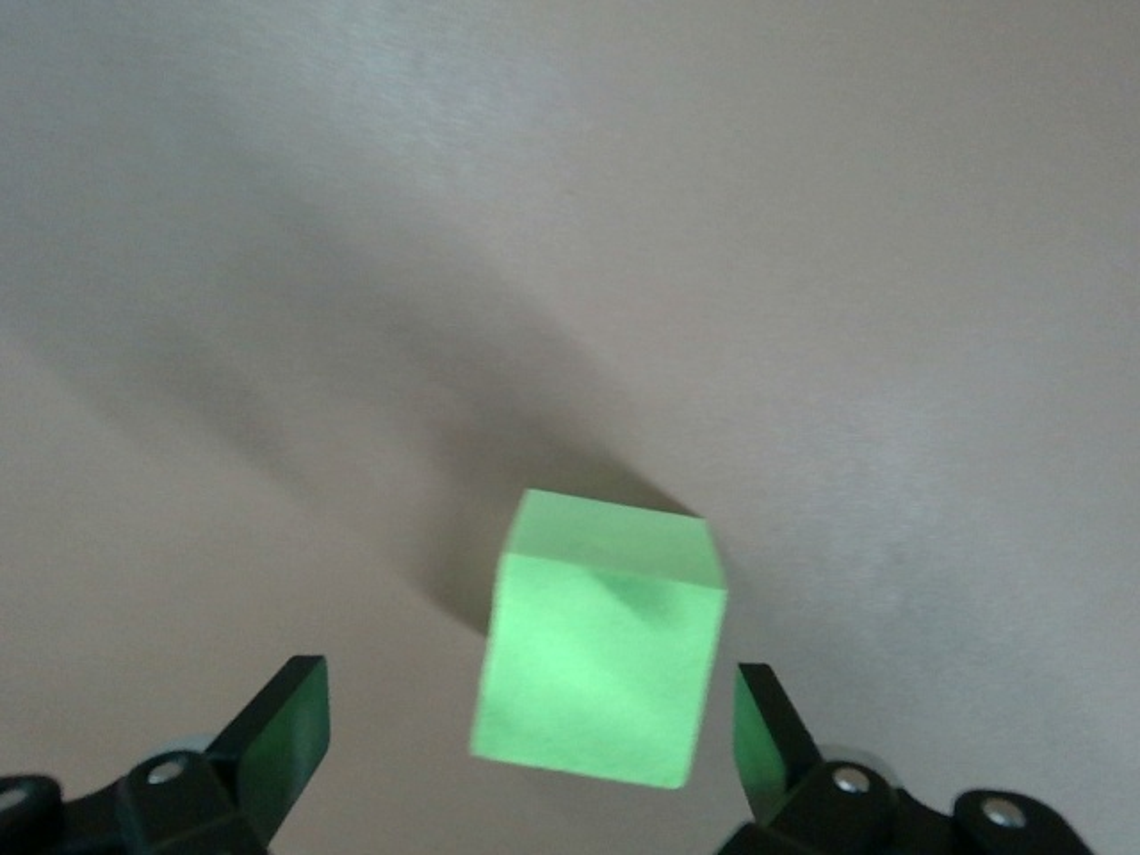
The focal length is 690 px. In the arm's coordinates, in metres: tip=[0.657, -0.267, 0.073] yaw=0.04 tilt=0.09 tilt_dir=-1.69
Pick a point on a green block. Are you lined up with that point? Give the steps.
Green block: at (595, 642)
Where the gripper would land: (535, 673)
Offset right in the picture ≈ 0.015 m
Offset up in the picture ≈ 0.008 m
Picture right, in the arm's axes = (cos(yaw), sin(yaw)) = (cos(0.04), sin(0.04)) = (0.999, 0.040)
Picture up, in the arm's axes = (-sin(yaw), cos(yaw)) = (-0.040, 0.999)
Move = offset right · picture right + offset up · picture up = 0.015 · (0.999, 0.040) + 0.008 · (-0.040, 0.999) = (0.015, 0.009) m
Goal = tip + move = (0.657, -0.267) + (0.015, 0.009) = (0.672, -0.258) m
Length of the move = √(0.015² + 0.009²) = 0.017 m
Lined up (within 0.02 m)? 0.017 < 0.02, so yes
